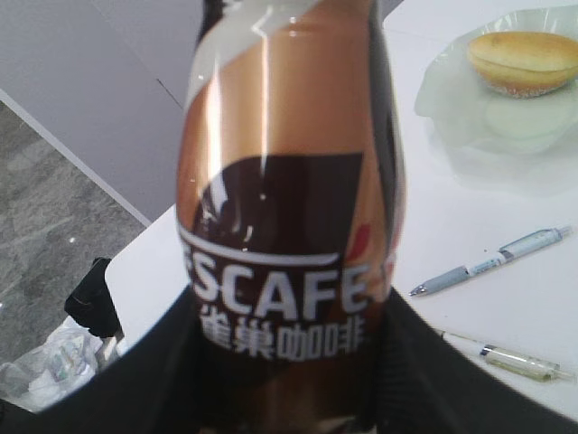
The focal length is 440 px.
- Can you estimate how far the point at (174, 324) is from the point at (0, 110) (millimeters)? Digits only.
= 5619
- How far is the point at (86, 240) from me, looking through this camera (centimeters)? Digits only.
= 259.2
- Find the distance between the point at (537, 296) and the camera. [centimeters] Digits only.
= 37.1
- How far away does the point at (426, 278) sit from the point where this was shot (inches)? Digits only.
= 16.8
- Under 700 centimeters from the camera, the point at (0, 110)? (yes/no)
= yes
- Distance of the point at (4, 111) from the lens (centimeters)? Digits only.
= 471.7
